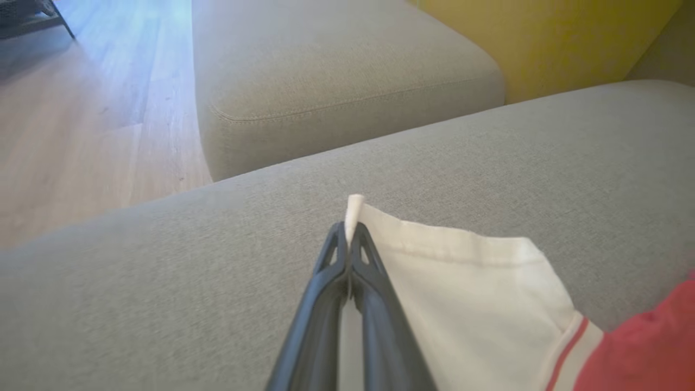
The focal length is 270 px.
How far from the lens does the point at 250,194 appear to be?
0.240 meters

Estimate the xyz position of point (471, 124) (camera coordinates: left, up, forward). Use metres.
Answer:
(-0.150, 0.102, 0.321)

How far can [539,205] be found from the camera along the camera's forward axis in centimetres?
21.6

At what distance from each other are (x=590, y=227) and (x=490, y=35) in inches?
20.74

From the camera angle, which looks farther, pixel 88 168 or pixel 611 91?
pixel 88 168

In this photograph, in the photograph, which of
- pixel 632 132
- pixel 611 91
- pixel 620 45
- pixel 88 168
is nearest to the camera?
pixel 632 132

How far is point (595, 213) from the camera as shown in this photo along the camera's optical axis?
210 millimetres

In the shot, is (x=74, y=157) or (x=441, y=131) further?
(x=74, y=157)

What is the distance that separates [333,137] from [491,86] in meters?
0.343

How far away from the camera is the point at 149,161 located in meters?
0.798

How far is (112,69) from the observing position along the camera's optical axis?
116.2cm

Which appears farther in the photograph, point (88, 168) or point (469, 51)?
point (88, 168)

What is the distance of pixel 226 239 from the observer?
20.2 cm

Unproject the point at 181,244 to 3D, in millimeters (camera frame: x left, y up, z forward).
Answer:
(127, -28, 201)

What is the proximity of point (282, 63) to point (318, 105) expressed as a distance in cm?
10.1

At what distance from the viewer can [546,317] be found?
0.135 meters

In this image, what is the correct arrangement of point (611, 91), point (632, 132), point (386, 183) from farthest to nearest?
point (611, 91) > point (632, 132) > point (386, 183)

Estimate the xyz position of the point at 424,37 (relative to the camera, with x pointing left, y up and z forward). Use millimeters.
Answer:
(-151, 334, 513)

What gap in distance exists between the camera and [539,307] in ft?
0.449

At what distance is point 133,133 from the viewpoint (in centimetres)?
87.7

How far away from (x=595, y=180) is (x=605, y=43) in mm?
436

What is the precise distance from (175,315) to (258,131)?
0.911 feet

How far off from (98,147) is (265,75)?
0.808 metres
